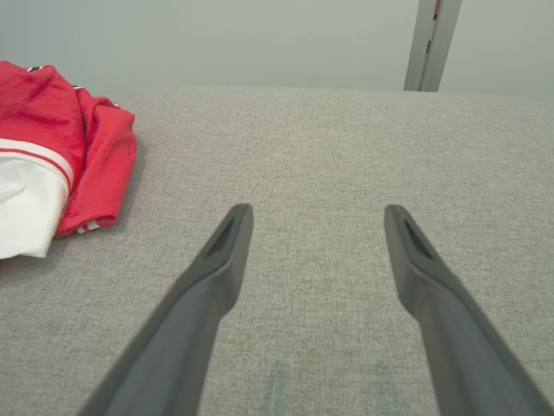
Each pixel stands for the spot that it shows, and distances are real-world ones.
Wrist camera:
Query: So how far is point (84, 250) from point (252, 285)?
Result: About 110 millimetres
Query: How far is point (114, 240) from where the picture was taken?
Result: About 218 millimetres
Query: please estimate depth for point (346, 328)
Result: About 165 millimetres
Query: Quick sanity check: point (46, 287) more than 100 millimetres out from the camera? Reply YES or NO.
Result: YES
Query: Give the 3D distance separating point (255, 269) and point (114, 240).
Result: About 95 millimetres
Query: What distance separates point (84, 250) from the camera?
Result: About 214 millimetres
